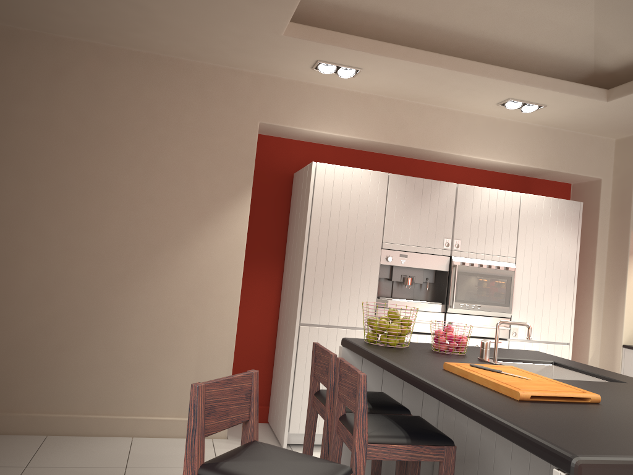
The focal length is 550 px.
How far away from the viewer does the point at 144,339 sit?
4.29m

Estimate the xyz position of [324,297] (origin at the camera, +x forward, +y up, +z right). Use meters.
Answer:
(4.35, -0.50, 0.06)

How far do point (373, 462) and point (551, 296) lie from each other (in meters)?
2.58

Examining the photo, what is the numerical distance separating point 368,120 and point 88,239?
251cm

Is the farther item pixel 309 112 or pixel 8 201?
pixel 309 112

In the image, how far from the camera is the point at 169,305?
434cm

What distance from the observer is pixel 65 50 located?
13.8 ft

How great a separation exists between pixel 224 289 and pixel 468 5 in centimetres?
281

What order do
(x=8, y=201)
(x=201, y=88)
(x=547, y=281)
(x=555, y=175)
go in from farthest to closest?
(x=555, y=175), (x=547, y=281), (x=201, y=88), (x=8, y=201)

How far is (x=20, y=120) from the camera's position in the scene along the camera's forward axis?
13.5 ft

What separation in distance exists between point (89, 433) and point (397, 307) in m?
2.55

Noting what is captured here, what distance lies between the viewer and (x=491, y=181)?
18.3 feet

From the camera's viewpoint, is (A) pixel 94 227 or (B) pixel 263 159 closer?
(A) pixel 94 227

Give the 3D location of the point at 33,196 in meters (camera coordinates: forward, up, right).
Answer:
(4.12, 0.28, -2.12)

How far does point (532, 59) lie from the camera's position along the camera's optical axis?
4.42 m

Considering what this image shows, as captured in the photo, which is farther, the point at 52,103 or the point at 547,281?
the point at 547,281

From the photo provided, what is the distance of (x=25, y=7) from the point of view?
12.3 feet

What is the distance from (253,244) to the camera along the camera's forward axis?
4955mm

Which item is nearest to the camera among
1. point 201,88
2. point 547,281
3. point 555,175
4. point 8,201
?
point 8,201

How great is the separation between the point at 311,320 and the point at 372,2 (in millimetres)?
2389

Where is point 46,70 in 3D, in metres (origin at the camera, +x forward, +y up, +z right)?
(4.16, 1.24, -2.05)

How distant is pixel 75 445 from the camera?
12.9 feet

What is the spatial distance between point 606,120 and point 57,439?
205 inches
